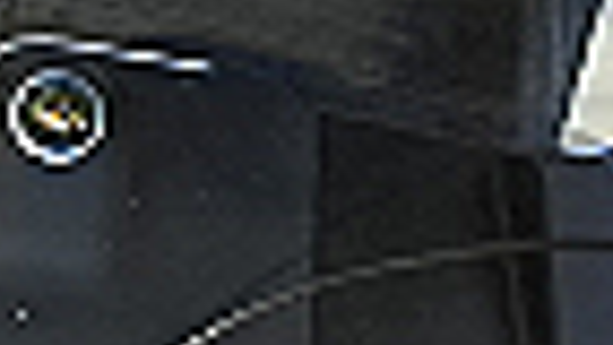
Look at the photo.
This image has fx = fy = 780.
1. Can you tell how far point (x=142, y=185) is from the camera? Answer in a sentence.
Point (x=142, y=185) lies at roughly 0.456 m from the camera.
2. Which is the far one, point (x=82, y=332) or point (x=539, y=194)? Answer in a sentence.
Of the two, point (x=82, y=332) and point (x=539, y=194), the farther is point (x=539, y=194).
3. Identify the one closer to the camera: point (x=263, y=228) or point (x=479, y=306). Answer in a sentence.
Of point (x=263, y=228) and point (x=479, y=306), the shallower in depth is point (x=263, y=228).
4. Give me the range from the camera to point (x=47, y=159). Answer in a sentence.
Point (x=47, y=159) lies at roughly 0.430 m from the camera.
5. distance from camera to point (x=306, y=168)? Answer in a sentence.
Point (x=306, y=168) is at a depth of 0.515 m.
